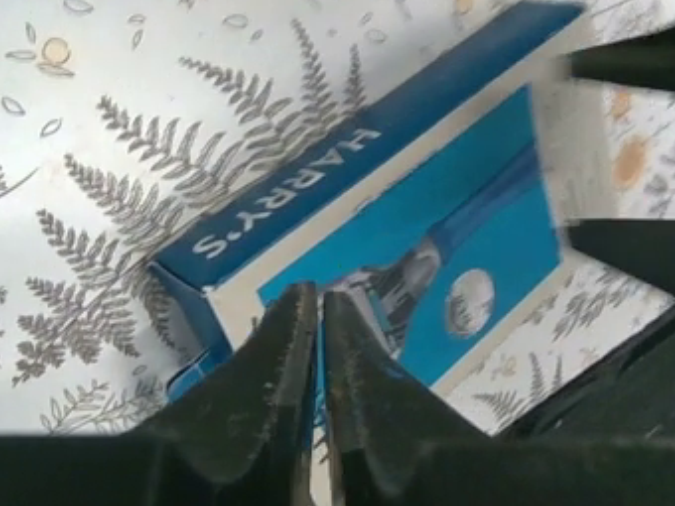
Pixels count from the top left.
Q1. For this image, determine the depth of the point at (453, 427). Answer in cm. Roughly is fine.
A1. around 9 centimetres

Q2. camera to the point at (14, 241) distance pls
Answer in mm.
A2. around 223 millimetres

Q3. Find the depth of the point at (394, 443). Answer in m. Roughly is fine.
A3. around 0.08 metres

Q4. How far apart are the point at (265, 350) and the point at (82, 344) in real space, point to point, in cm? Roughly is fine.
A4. around 15 centimetres

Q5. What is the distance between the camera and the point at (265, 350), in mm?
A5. around 111 millimetres

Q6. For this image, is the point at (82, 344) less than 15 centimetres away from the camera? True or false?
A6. false

